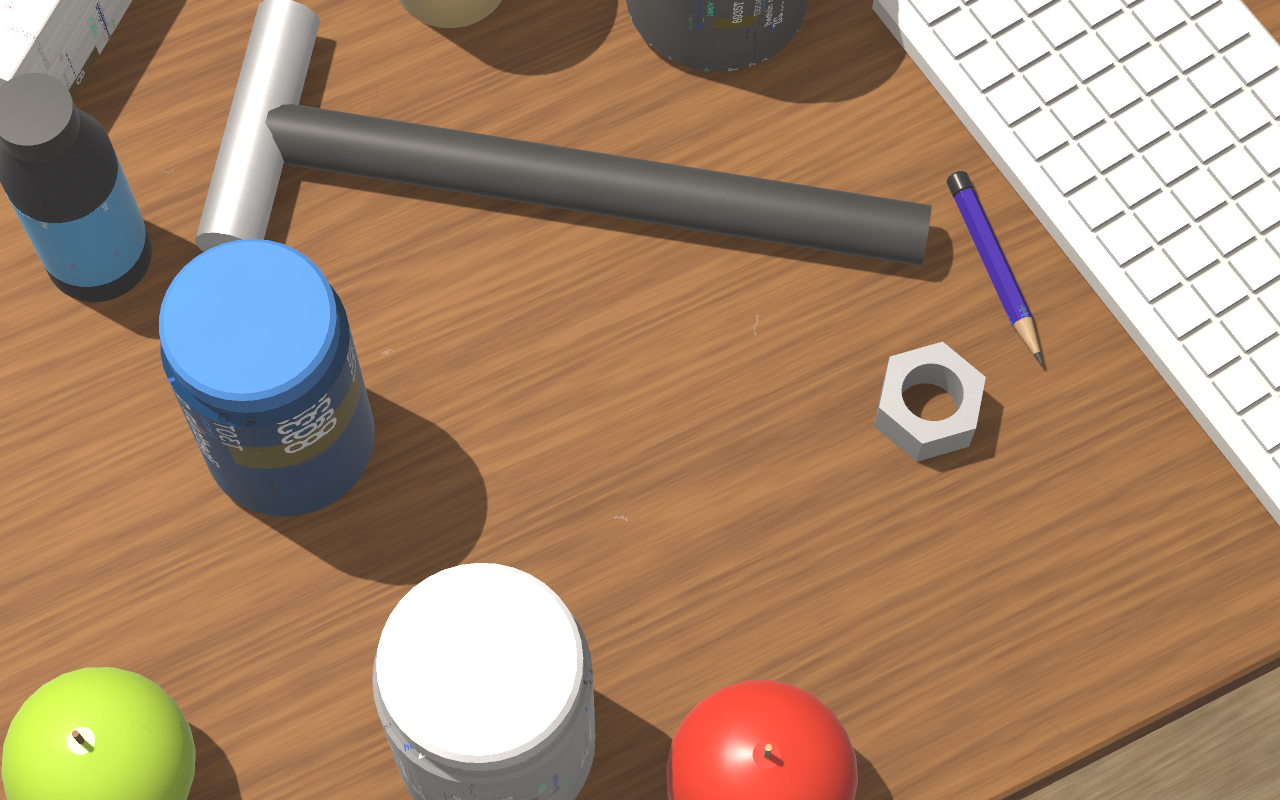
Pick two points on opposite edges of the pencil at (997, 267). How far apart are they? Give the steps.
Real size ≈ 8.8 cm
Edges: (954, 173), (1042, 363)
Size in the image = √((1042 - 954)² + (363 - 173)²) = 209 px
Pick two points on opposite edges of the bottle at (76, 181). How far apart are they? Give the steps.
Real size ≈ 4.3 cm
Edges: (16, 212), (118, 161)
Size in the image = √((118 - 16)² + (212 - 161)²) = 114 px
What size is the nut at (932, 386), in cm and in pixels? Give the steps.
Real size ≈ 4.8 cm
Edges: (917, 461), (942, 342)
Size in the image = √((942 - 917)² + (461 - 342)²) = 122 px
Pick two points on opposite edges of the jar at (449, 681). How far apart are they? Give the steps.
Real size ≈ 7.5 cm
Edges: (372, 681), (592, 681)
Size in the image = 592 - 372 = 220 px
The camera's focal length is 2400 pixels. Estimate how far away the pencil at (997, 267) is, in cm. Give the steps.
Depth = focal length × real size / size in the image = 2400 × 8.8 / 209 = 101.1 cm
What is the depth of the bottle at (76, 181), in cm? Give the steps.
Depth = focal length × real size / size in the image = 2400 × 4.3 / 114 = 90.5 cm
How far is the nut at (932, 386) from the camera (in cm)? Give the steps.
Depth = focal length × real size / size in the image = 2400 × 4.8 / 122 = 94.4 cm
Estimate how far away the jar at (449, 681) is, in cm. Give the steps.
Depth = focal length × real size / size in the image = 2400 × 7.5 / 220 = 81.8 cm
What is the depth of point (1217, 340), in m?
0.95
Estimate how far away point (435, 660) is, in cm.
80.2
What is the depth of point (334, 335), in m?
0.84
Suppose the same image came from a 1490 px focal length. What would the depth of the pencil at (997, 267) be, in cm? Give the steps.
Depth = focal length × real size / size in the image = 1490 × 8.8 / 209 = 62.7 cm
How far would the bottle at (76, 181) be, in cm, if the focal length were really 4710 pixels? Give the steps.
Depth = focal length × real size / size in the image = 4710 × 4.3 / 114 = 177.7 cm
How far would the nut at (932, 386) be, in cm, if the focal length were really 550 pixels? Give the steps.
Depth = focal length × real size / size in the image = 550 × 4.8 / 122 = 21.6 cm
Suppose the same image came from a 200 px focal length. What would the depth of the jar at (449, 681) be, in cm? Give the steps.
Depth = focal length × real size / size in the image = 200 × 7.5 / 220 = 6.8 cm
